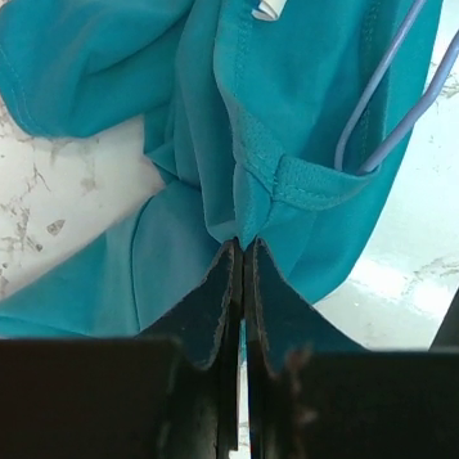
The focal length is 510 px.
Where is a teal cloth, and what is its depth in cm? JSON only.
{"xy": [147, 31], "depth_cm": 21.9}
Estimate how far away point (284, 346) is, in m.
0.07
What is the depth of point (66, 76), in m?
0.23
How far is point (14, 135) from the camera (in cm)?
27.5
